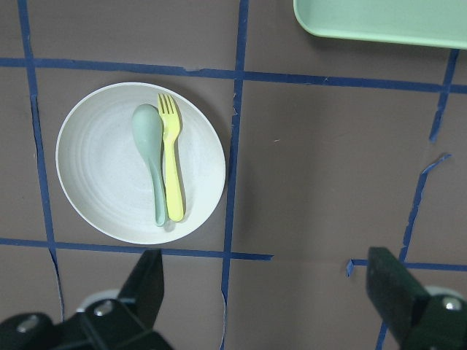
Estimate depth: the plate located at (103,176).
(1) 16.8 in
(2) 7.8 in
(1) 16.8 in
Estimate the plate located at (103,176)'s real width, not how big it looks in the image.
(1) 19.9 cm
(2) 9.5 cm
(1) 19.9 cm
